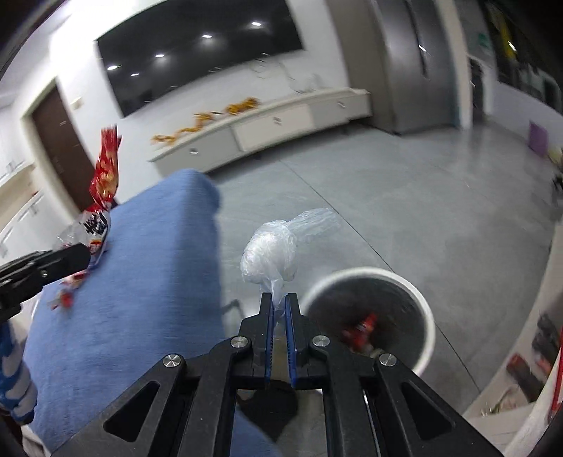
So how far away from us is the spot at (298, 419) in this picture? about 41.8 centimetres
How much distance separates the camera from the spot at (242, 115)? about 133.5 centimetres
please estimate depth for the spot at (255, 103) about 139.3 centimetres
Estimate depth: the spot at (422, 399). about 4.3 centimetres
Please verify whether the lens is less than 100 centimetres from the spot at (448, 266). yes
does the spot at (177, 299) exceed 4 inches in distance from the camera yes
